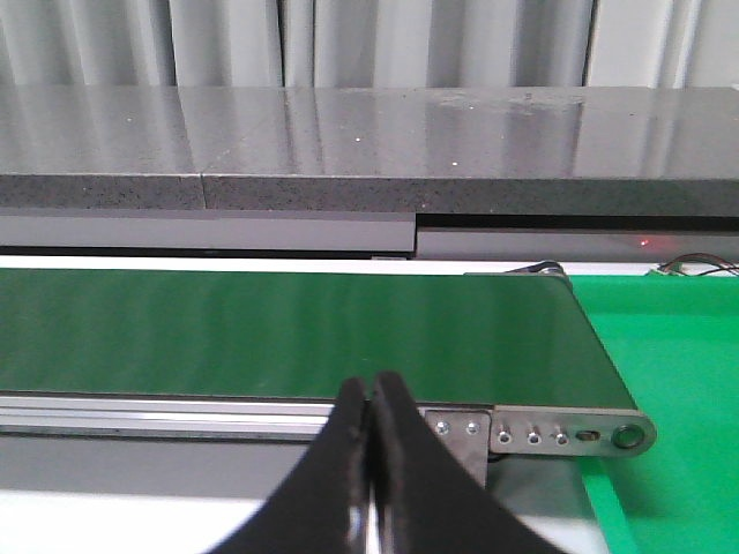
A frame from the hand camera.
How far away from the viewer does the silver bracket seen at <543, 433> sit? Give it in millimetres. 292 mm
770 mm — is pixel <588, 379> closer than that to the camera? Yes
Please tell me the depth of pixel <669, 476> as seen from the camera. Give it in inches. 13.3 in
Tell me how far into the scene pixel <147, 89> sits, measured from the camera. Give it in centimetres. 109.8 cm
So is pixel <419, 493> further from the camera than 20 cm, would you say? No
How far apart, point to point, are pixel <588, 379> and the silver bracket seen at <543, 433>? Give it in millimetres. 45 mm
